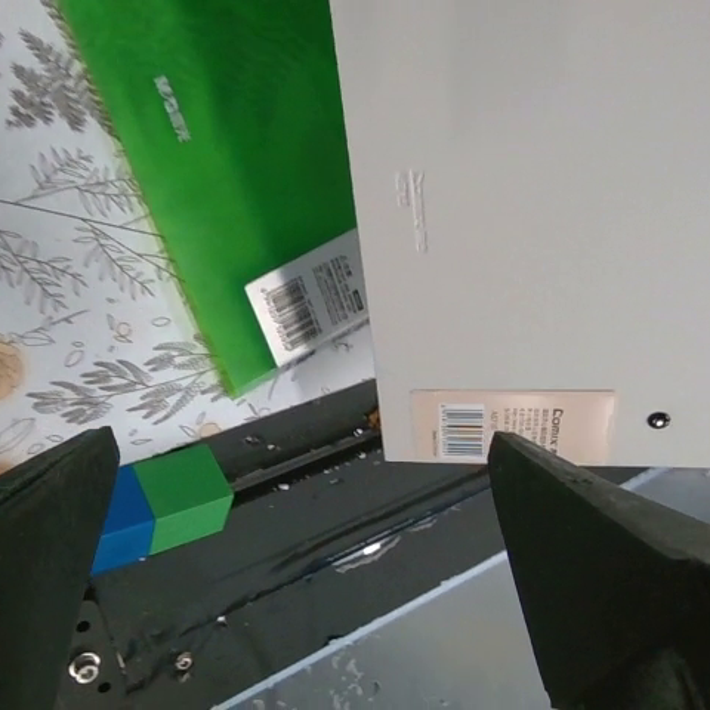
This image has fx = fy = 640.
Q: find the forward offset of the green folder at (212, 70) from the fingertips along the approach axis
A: 177 millimeters
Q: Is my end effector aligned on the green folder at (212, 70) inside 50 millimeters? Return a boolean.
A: True
